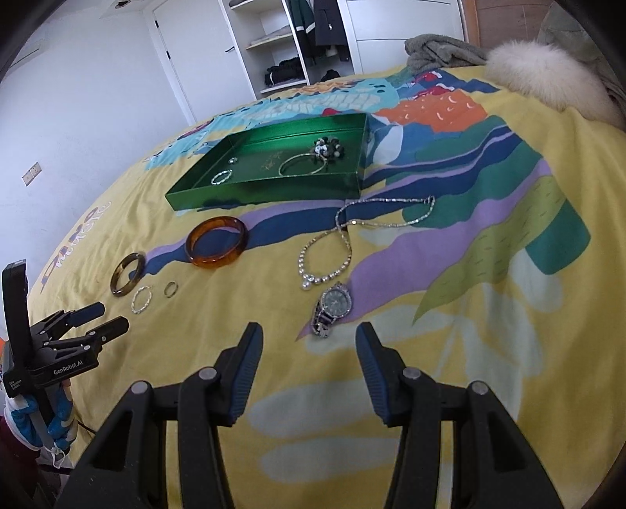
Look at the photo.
The estimate for the length of the wristwatch at <333, 304> is 0.040 meters.
The z-distance from the camera to the green tray at <259, 149> is 0.416 meters.
From where the picture was taken, the wristwatch at <333, 304> is about 0.174 meters away.
Seen from the camera, the yellow bedspread at <507, 289> lies at a depth of 0.122 meters.
